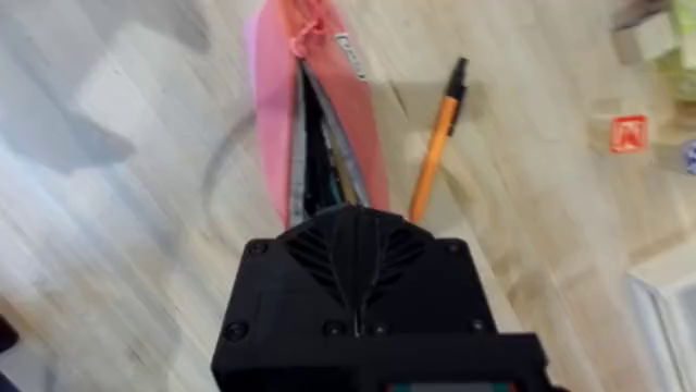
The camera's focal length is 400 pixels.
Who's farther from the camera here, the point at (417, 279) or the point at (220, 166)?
The point at (220, 166) sits farther back.

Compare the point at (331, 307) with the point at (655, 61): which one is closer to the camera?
The point at (331, 307) is closer.

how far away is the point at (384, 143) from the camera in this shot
34.4 cm from the camera.

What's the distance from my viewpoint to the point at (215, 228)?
About 35.3 cm from the camera.

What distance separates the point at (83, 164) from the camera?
The camera is 33.2 cm from the point at (83, 164).

